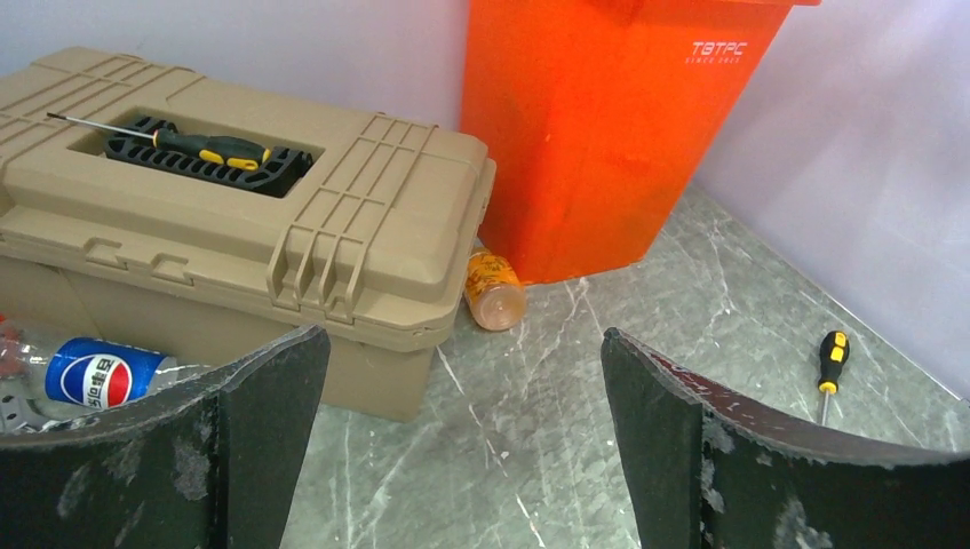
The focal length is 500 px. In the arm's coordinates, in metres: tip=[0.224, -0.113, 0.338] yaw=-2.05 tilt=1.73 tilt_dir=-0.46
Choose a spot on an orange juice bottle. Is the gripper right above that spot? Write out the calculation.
Orange juice bottle: pixel (493, 286)
Going straight down, the gripper lands: below the image
Error right in the image ~ 0.056 m
Error up in the image ~ 0.297 m
Image right, in the arm's axes = (cos(yaw), sin(yaw)) = (cos(-2.05), sin(-2.05)) = (-0.461, -0.887)
Image up, in the arm's axes = (-sin(yaw), cos(yaw)) = (0.887, -0.461)
Move = error right * image right + error up * image up = 0.056 * (-0.461, -0.887) + 0.297 * (0.887, -0.461) = (0.238, -0.187) m
Target = tip + move = (0.224, -0.113) + (0.238, -0.187) = (0.462, -0.300) m
Length of the move = sqrt(0.238**2 + (-0.187)**2) = 0.303 m
Lined up (within 0.02 m)? 0.303 >= 0.02, so no
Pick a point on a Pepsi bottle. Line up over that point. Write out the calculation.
Pepsi bottle: pixel (79, 374)
Going straight down, the gripper lands: below the image
Error right in the image ~ -0.290 m
Error up in the image ~ 0.148 m
Image right, in the arm's axes = (cos(yaw), sin(yaw)) = (cos(-2.05), sin(-2.05)) = (-0.461, -0.887)
Image up, in the arm's axes = (-sin(yaw), cos(yaw)) = (0.887, -0.461)
Move = error right * image right + error up * image up = -0.290 * (-0.461, -0.887) + 0.148 * (0.887, -0.461) = (0.265, 0.189) m
Target = tip + move = (0.224, -0.113) + (0.265, 0.189) = (0.489, 0.076) m
Length of the move = sqrt(0.265**2 + 0.189**2) = 0.325 m
Lined up before moving (within 0.02 m)? 0.325 >= 0.02, so no
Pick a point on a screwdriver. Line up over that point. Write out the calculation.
Screwdriver: pixel (223, 149)
Going straight down, the gripper lands: below the image
Error right in the image ~ -0.186 m
Error up in the image ~ 0.253 m
Image right, in the arm's axes = (cos(yaw), sin(yaw)) = (cos(-2.05), sin(-2.05)) = (-0.461, -0.887)
Image up, in the arm's axes = (-sin(yaw), cos(yaw)) = (0.887, -0.461)
Move = error right * image right + error up * image up = -0.186 * (-0.461, -0.887) + 0.253 * (0.887, -0.461) = (0.310, 0.048) m
Target = tip + move = (0.224, -0.113) + (0.310, 0.048) = (0.534, -0.065) m
Length of the move = sqrt(0.310**2 + 0.048**2) = 0.314 m
Lined up before moving (within 0.02 m)? 0.314 >= 0.02, so no
